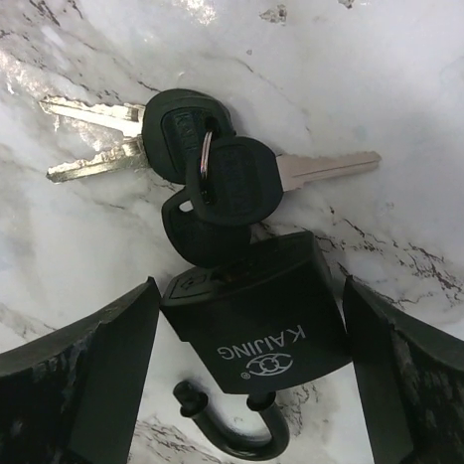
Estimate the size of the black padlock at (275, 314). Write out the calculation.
Real size ~ 5.1 cm
Edge pixels: (194, 348), (332, 292)
Size in pixels = sqrt((332 - 194)**2 + (348 - 292)**2) = 149 px
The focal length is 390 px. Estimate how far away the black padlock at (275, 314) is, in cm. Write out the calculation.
Distance = focal length * real size / size in pixels = 390 * 5.1 / 149 = 13.3 cm
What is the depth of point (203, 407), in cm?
17.4
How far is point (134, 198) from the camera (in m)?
0.141
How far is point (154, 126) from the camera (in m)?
0.118
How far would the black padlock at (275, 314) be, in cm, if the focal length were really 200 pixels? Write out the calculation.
Distance = focal length * real size / size in pixels = 200 * 5.1 / 149 = 6.8 cm
